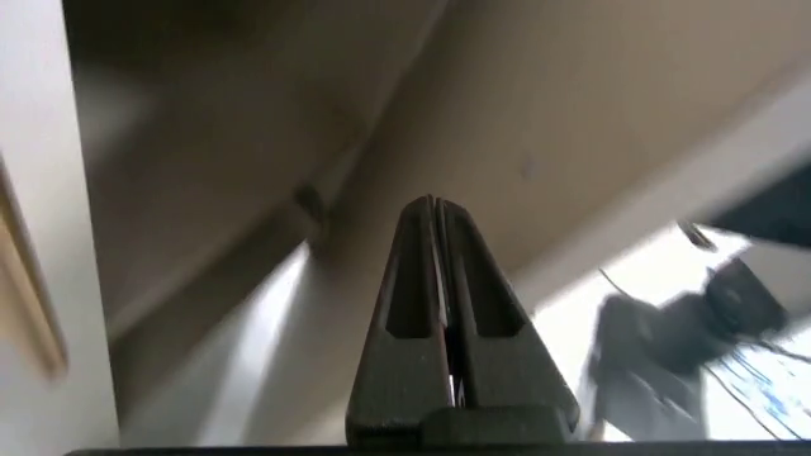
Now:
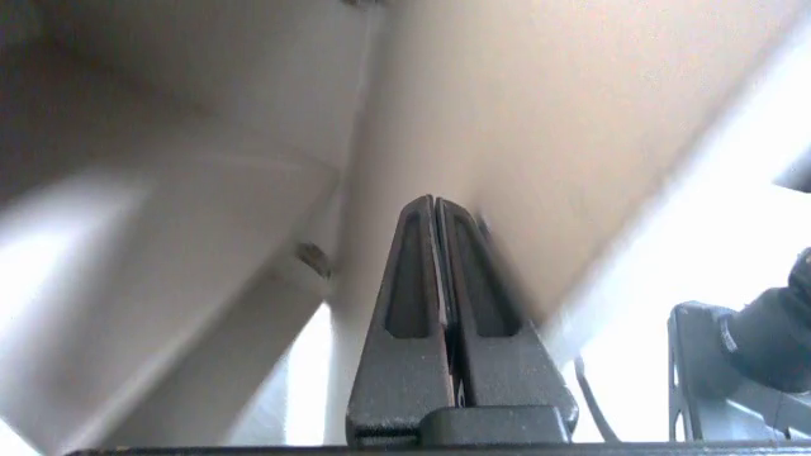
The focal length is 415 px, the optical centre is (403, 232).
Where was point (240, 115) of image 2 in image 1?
[271, 38]
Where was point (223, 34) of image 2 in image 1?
out of view
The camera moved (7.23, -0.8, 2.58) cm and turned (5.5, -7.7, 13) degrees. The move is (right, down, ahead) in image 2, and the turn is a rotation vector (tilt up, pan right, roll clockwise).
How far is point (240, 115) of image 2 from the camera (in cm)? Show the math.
Match in image 1: (271, 38)
Lens distortion: small
With the camera's turn undone = (271, 38) rotated by (-5.5, 7.7, -13) degrees = (301, 116)
Parallax in x = 301 - 240 = 61 px
Pixels from centre = 301 - 403 = -102 px
Depth = (focal length * move right - pixels from centre * move ahead) / parallax = (415 * 7.23 - (-102) * 2.58) / 61 = (3000.45 - (-263.16)) / 61 = 3263.61 / 61 = 53.5 cm
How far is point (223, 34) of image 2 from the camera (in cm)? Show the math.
Match in image 1: out of view, so can't triangulate
Estimated depth ~ 47.4 cm
